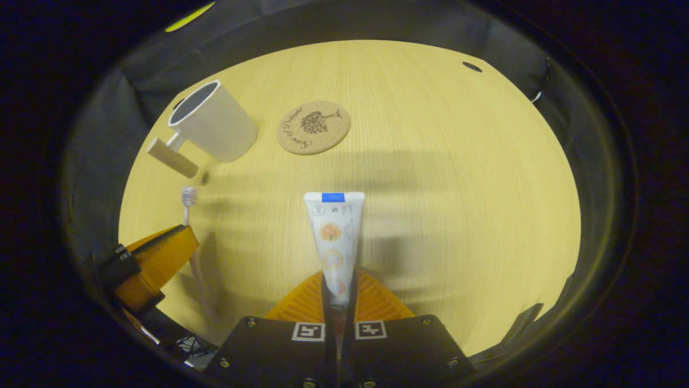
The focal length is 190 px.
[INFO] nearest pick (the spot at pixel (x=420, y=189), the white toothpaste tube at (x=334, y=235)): The white toothpaste tube at (x=334, y=235)
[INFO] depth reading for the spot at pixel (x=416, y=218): 159 millimeters
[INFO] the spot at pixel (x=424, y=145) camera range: 183 millimeters
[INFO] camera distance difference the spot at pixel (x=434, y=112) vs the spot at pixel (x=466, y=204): 42 millimeters
